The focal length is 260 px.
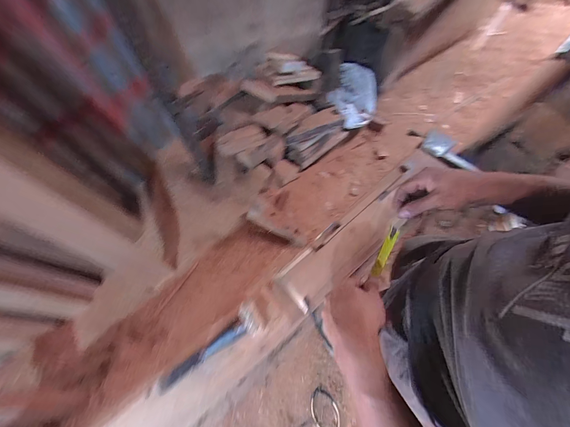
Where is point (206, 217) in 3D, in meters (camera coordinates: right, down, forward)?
(-0.360, 0.017, 1.163)

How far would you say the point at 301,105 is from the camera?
1.228 metres

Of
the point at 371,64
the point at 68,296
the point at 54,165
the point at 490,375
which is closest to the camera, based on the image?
the point at 490,375

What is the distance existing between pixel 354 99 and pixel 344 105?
0.262 feet

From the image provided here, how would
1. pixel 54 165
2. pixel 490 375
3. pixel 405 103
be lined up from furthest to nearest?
pixel 405 103 → pixel 54 165 → pixel 490 375

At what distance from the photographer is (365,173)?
152.8 centimetres

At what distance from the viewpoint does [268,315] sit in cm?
47.8

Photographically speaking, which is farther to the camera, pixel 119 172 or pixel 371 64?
pixel 371 64

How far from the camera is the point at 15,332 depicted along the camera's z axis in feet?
2.764

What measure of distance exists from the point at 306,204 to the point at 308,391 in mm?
858

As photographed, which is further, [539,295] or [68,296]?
[68,296]

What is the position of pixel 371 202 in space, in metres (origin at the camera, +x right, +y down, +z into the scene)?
(0.186, -0.024, 0.551)

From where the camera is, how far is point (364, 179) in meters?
1.515

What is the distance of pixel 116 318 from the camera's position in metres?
1.029

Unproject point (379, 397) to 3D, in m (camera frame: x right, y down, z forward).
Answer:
(0.103, 0.200, 0.278)

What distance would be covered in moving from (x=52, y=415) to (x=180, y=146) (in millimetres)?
1089

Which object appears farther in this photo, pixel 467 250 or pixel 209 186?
pixel 209 186

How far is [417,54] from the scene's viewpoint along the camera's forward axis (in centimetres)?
149.4

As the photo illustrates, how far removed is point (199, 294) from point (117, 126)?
2.191 ft

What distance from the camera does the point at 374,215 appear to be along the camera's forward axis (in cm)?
53.4

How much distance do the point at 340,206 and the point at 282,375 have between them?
0.845 meters

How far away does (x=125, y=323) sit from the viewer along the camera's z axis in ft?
3.428

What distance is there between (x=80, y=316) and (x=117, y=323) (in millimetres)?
130
